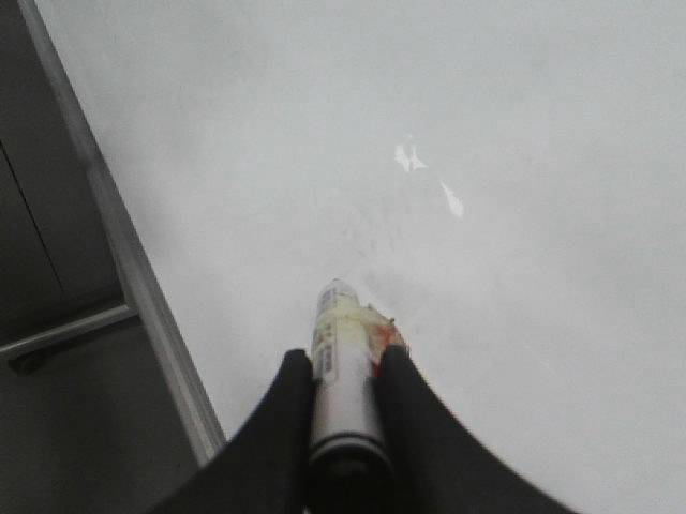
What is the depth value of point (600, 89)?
7.8 inches.
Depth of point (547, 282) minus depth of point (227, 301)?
-3.5 inches.
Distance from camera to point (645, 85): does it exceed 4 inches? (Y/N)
Y.
